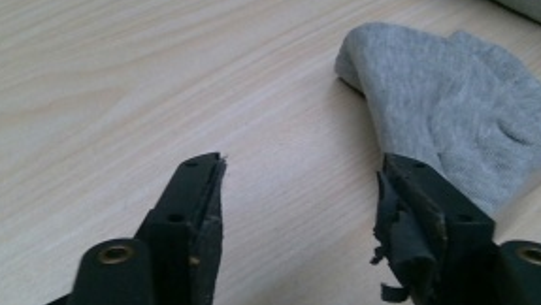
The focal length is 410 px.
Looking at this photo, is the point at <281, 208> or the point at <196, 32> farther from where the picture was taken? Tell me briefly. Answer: The point at <196, 32>, I'd say.
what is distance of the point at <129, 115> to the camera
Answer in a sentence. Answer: The depth is 0.168 m.
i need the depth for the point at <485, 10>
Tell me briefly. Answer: About 0.217 m.
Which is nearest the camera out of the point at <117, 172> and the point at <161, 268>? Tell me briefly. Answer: Looks like the point at <161, 268>.
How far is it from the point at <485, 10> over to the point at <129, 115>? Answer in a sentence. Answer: They're about 0.188 m apart.
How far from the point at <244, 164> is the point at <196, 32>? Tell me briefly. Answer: Approximately 0.078 m.
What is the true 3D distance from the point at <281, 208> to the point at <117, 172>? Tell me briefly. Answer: About 0.063 m apart.
